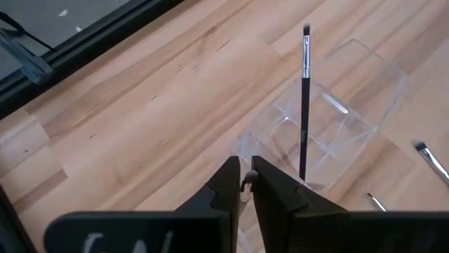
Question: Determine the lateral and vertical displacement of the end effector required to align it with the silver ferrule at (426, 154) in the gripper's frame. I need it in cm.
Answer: It's 20.0cm to the right and 5.1cm down in the gripper's frame.

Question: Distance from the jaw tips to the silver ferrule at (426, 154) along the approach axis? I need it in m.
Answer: That'd be 0.118m.

